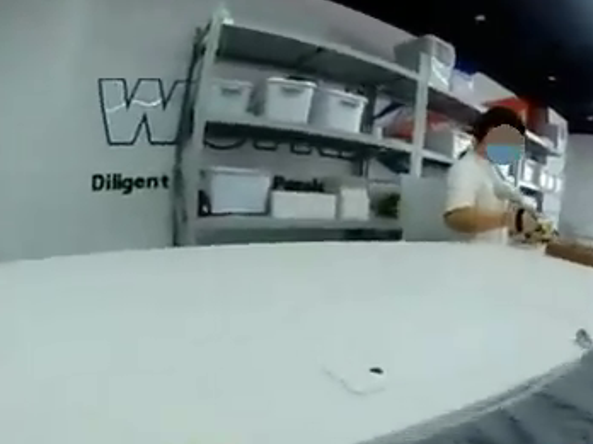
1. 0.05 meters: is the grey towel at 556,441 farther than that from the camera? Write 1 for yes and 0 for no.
1
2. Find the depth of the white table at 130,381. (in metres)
0.22 meters
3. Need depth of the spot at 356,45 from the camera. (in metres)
2.90 meters
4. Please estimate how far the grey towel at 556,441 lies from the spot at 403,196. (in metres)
1.60 meters
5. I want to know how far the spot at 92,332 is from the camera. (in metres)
0.29 meters
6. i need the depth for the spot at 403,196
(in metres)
1.67 meters
